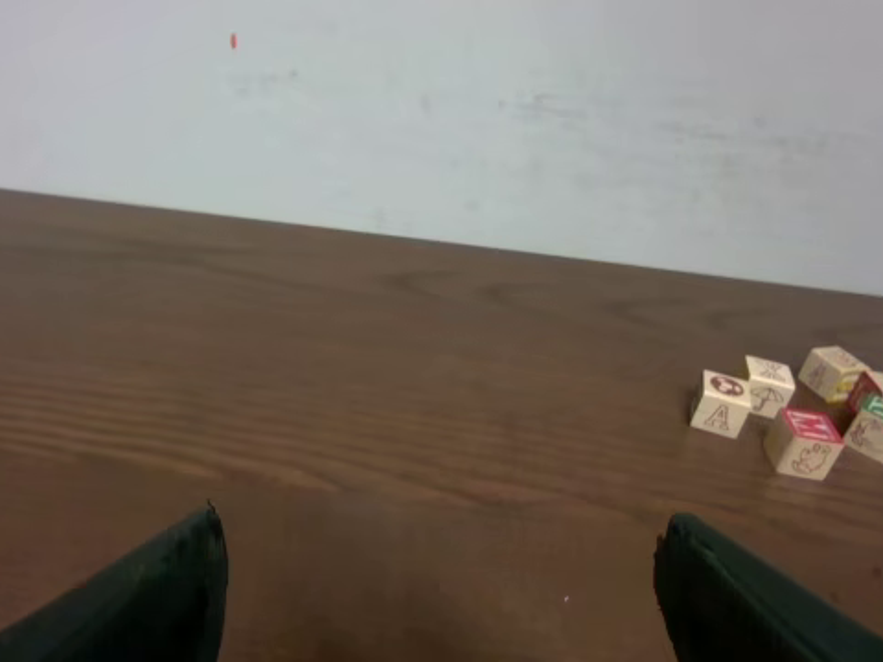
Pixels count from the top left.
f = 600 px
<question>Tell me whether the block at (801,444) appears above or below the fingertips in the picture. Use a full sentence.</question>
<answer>In the picture, the block at (801,444) is above the fingertips.</answer>
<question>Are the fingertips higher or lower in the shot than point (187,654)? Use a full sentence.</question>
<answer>The fingertips are higher in the shot.</answer>
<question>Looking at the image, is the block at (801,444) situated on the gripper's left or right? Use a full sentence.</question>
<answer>For alignment with the block at (801,444), the direction of travel is right.</answer>
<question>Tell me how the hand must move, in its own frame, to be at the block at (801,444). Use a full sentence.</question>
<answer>Using the gripper's own axes, the move from the fingertips to the block at (801,444) is 8.5 inches right, 5.7 inches down and 8.7 inches forward.</answer>
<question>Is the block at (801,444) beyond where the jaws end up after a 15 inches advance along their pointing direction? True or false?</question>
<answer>false</answer>
